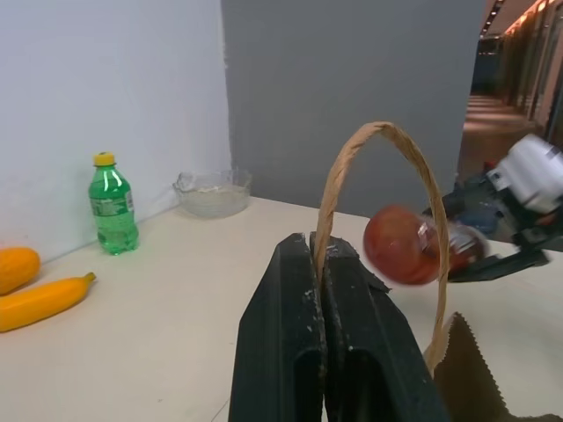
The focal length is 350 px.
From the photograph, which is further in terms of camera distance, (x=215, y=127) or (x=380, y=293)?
(x=215, y=127)

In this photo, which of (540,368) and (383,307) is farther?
(540,368)

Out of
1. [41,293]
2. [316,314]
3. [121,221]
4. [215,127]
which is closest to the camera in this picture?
[316,314]

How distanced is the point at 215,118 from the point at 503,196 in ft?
2.12

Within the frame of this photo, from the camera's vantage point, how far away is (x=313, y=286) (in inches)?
2.70

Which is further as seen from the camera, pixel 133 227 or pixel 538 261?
pixel 133 227

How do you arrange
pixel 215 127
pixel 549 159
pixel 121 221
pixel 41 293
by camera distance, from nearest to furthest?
pixel 549 159, pixel 41 293, pixel 121 221, pixel 215 127

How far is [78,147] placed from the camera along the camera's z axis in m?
0.55

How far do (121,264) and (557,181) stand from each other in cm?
53.5

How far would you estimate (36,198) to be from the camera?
1.681 feet

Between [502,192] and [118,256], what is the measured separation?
0.53 meters

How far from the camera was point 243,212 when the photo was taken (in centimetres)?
71.1

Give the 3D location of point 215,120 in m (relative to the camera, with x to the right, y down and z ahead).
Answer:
(-0.147, -0.211, 0.793)

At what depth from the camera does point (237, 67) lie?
774mm

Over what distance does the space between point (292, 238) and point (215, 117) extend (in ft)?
2.48

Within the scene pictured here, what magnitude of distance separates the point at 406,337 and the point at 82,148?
61.3 cm

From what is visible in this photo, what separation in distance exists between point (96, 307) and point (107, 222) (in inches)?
6.03

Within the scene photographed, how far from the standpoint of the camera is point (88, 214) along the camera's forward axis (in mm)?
586

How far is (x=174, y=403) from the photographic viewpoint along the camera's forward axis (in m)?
0.30

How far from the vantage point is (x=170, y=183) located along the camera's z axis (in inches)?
28.43

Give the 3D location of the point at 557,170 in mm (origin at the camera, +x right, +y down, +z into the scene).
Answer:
(192, -30, 237)

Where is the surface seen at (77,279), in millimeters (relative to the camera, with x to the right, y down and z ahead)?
(-260, 85, 445)

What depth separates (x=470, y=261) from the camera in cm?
27.5
